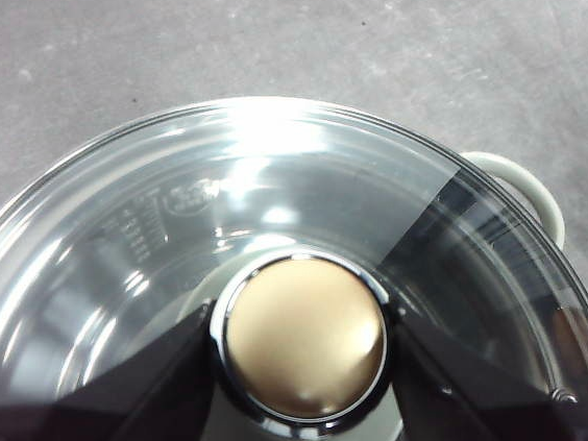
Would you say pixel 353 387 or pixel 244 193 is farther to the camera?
pixel 244 193

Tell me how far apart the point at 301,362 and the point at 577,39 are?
51.3 centimetres

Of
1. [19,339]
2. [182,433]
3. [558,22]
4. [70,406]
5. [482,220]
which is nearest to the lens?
[70,406]

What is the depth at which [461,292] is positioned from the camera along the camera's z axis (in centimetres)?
21.3

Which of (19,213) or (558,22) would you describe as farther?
(558,22)

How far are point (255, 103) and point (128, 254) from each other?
8.7 centimetres

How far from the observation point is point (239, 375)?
10.6 cm

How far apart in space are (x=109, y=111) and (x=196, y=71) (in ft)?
0.26

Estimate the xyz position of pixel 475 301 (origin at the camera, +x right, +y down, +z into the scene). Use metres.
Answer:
(0.080, 0.036, 0.208)

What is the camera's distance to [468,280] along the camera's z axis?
0.689ft

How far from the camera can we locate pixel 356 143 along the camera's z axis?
0.706 ft

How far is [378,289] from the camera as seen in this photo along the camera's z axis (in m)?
0.12

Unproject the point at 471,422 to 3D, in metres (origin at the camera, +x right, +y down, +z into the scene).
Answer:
(0.031, 0.035, 0.082)

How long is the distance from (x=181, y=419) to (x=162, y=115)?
0.448 feet

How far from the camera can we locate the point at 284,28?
44.1 centimetres

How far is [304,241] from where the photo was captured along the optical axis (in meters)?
0.23

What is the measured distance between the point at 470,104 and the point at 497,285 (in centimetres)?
26.2

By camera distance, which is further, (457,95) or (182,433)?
(457,95)

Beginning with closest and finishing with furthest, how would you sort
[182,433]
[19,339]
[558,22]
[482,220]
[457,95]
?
1. [182,433]
2. [19,339]
3. [482,220]
4. [457,95]
5. [558,22]

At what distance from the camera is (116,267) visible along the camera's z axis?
20.6 centimetres

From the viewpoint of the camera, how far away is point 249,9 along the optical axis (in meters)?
0.45

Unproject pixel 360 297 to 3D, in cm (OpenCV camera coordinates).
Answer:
(1.6, 1.9, 11.6)

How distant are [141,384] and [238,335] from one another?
0.03 meters
